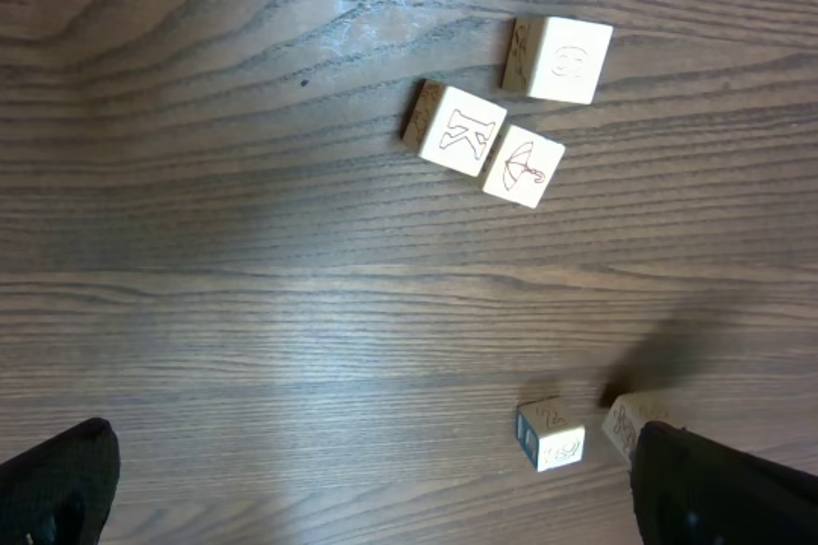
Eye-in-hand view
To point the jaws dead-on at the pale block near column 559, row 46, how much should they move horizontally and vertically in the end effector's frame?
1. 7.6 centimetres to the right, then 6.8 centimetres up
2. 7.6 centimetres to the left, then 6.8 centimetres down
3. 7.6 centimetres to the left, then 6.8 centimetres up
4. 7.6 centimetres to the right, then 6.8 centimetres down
1.
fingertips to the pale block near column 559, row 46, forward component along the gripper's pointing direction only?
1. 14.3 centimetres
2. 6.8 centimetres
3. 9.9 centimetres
1.
